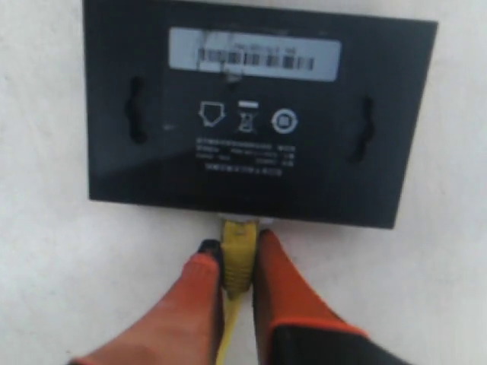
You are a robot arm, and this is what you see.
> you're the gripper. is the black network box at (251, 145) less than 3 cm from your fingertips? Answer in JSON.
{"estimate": false}
